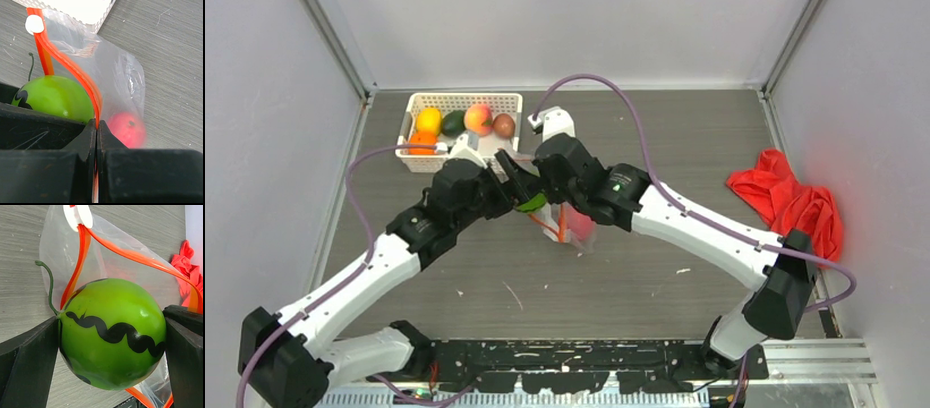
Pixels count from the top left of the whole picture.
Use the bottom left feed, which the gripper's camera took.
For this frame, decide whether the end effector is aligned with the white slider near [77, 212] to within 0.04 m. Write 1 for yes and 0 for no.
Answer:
0
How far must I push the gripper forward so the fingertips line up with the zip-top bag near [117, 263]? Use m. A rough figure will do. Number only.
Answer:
0.27
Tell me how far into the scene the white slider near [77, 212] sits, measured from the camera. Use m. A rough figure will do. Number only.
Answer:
0.11
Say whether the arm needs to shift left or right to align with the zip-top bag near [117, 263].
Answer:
right
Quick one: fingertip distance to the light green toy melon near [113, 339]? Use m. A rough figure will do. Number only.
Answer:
0.05
